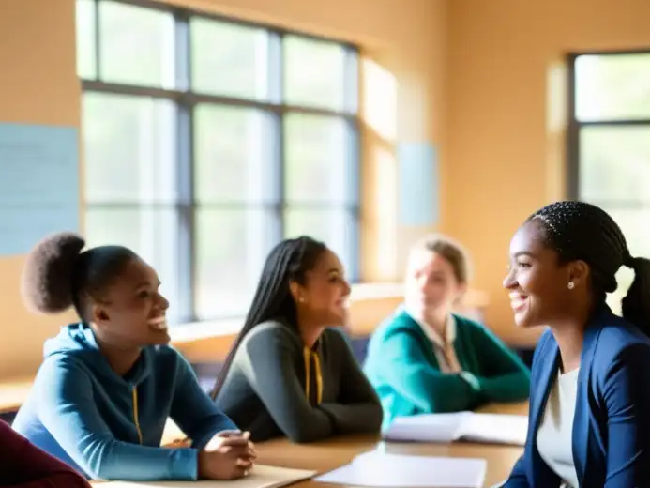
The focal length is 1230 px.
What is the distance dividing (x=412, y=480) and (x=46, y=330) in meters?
2.78

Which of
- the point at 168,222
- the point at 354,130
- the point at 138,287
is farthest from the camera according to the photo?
the point at 354,130

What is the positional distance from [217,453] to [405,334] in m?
1.37

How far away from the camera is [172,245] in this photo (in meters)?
6.49

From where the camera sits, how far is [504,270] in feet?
27.8

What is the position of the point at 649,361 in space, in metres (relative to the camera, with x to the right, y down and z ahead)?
(0.66, 0.24, 2.49)

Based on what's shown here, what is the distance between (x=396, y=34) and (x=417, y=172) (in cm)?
94

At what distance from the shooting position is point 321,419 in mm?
3420

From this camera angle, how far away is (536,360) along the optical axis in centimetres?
284

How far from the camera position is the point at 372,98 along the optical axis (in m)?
8.24

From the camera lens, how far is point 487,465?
309cm

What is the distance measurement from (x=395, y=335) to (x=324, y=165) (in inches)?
152

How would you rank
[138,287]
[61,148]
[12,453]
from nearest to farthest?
[12,453] < [138,287] < [61,148]

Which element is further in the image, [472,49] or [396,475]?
[472,49]

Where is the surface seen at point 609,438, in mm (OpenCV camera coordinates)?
(578, 396, 2498)

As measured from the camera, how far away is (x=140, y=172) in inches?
248

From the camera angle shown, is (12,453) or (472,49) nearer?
(12,453)

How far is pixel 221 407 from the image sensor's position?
348 cm

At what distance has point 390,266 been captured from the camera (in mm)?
8282

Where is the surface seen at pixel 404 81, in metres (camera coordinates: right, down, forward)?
(0.53, -1.08, 8.21)

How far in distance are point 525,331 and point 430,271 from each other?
13.9ft

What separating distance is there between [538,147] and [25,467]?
6285mm

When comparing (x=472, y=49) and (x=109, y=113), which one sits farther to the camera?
(x=472, y=49)
